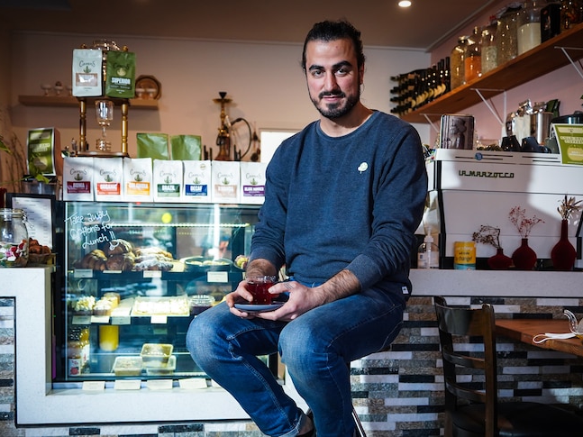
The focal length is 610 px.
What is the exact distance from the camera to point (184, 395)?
2353 millimetres

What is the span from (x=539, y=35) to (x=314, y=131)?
261cm

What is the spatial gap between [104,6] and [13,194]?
10.7 ft

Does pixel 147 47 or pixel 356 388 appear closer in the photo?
pixel 356 388

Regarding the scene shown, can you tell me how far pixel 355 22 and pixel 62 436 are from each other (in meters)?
4.44

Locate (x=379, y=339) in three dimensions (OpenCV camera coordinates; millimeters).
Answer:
(231, 316, 1582)

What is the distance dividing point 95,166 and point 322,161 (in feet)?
3.70

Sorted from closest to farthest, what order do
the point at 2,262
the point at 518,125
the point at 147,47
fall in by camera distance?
1. the point at 2,262
2. the point at 518,125
3. the point at 147,47

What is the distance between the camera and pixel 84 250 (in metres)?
2.55

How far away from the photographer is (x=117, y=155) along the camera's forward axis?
252 centimetres

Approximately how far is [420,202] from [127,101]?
5.24ft

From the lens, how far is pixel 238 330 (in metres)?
1.58

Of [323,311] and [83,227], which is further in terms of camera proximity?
[83,227]

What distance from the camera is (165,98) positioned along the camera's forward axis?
20.1 feet

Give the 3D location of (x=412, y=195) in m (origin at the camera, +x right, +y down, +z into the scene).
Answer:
(0.33, -0.06, 1.67)

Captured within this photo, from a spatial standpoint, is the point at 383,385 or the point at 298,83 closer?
the point at 383,385

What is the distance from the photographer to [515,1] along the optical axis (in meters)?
4.36

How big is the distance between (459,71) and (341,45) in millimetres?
3512

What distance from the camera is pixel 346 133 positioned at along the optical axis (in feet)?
6.00

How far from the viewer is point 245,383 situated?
5.05 feet

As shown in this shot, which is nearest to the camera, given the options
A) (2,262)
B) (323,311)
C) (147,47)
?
(323,311)

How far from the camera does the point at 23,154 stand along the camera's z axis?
6.06m

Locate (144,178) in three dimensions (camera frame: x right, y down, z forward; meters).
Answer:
(-0.61, -0.17, 2.53)
